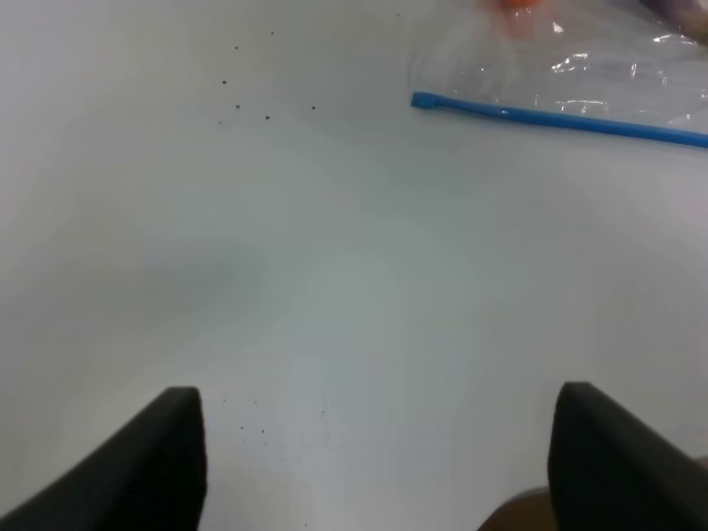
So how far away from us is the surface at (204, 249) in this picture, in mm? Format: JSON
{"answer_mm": 407}
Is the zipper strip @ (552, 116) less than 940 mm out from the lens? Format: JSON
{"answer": true}
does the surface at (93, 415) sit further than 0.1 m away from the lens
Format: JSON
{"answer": true}
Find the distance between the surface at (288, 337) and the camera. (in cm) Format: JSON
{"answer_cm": 37.1}
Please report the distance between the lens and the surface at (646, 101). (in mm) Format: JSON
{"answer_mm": 477}
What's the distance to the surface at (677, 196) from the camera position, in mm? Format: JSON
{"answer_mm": 435}
